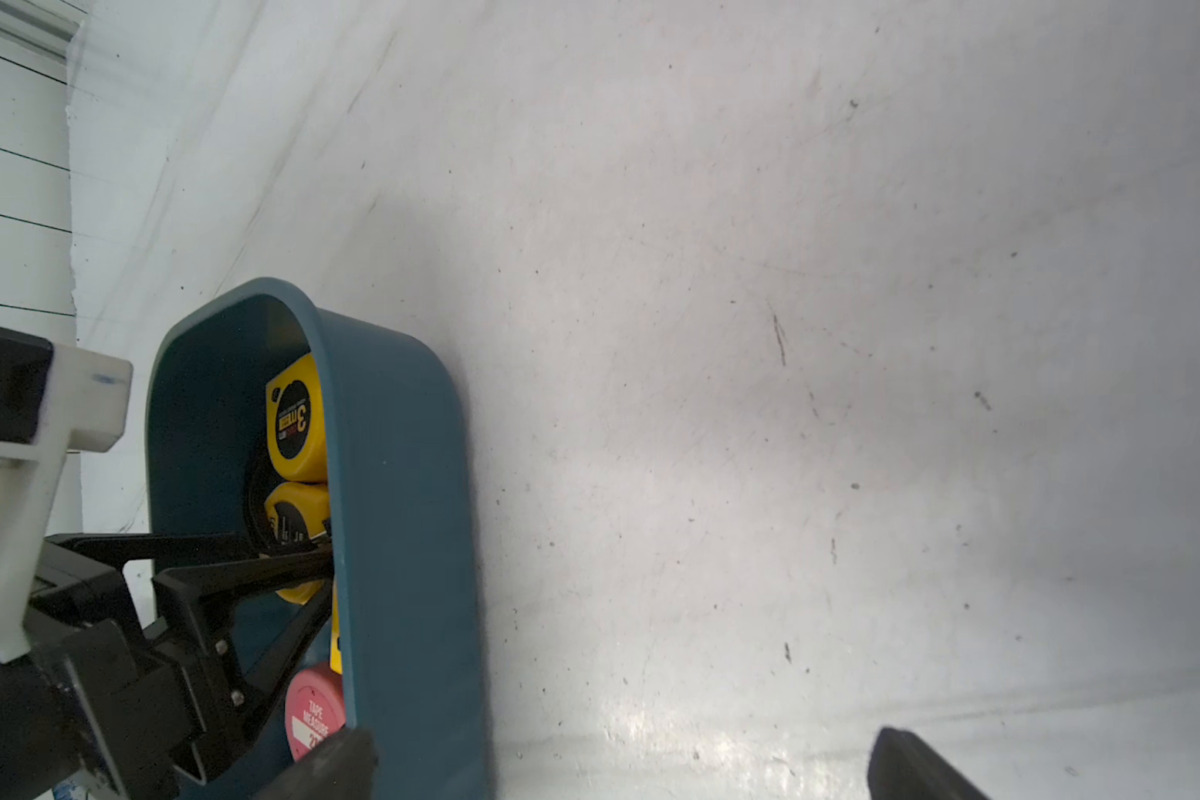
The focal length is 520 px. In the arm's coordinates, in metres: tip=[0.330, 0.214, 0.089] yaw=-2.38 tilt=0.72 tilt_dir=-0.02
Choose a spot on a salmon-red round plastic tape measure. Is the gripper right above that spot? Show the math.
Salmon-red round plastic tape measure: at (315, 715)
Spot straight below the gripper: (753, 645)
Gap right in the picture ≈ -0.207 m
Gap up in the picture ≈ -0.061 m
Picture right, in the arm's axes = (cos(yaw), sin(yaw)) = (cos(-2.38), sin(-2.38)) = (-0.724, -0.690)
Picture up, in the arm's axes = (-sin(yaw), cos(yaw)) = (0.690, -0.724)
Move = gap right · picture right + gap up · picture up = -0.207 · (-0.724, -0.690) + (-0.061) · (0.690, -0.724) = (0.108, 0.187) m
Target = tip + move = (0.330, 0.214) + (0.108, 0.187) = (0.438, 0.401) m
Length of the move = √(0.108² + 0.187²) = 0.216 m
Lined up (within 0.02 m)? 0.216 ≥ 0.02, so no
